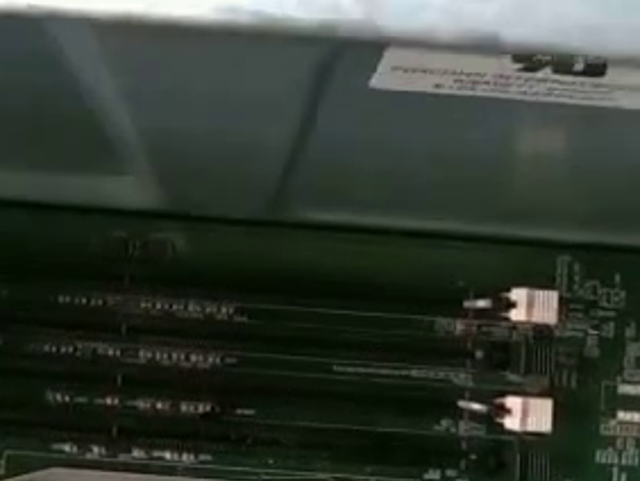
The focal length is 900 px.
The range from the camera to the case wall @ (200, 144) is 4.7 inches.
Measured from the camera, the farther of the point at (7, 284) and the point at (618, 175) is the point at (7, 284).
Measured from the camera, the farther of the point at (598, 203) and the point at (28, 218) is the point at (28, 218).
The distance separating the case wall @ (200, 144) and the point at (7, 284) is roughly 3.2 inches.
